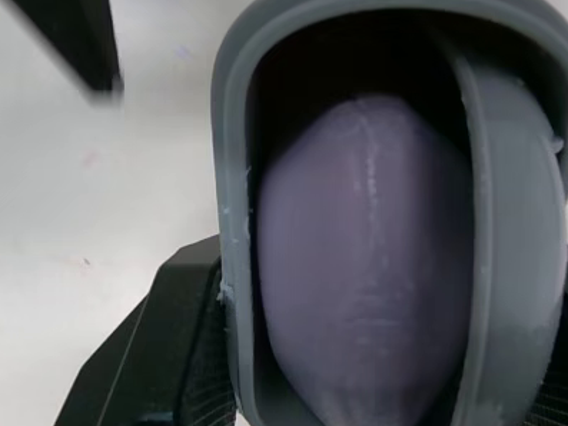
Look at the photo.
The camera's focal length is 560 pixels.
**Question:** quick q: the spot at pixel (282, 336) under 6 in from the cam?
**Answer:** yep

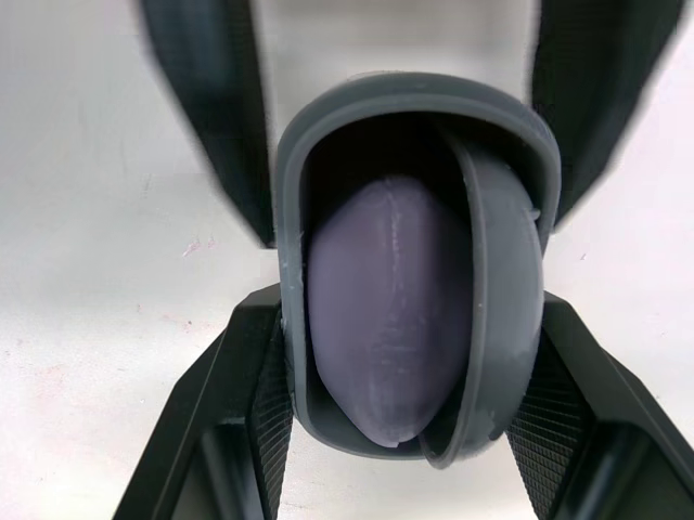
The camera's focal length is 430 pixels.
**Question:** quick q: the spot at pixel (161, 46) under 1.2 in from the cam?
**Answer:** nope

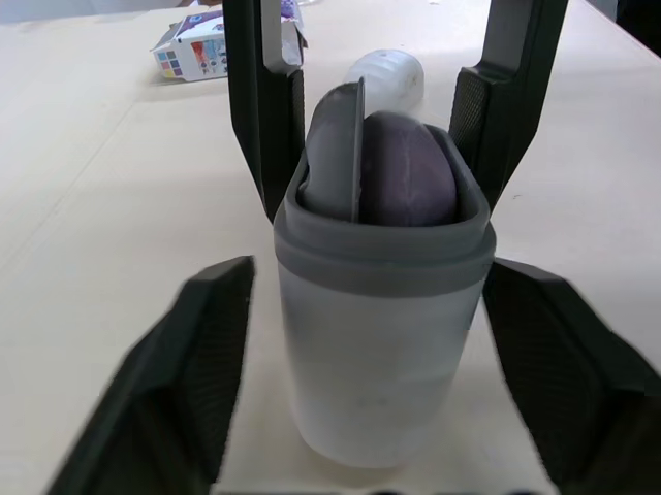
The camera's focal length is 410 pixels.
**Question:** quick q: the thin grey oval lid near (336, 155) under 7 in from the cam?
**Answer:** yep

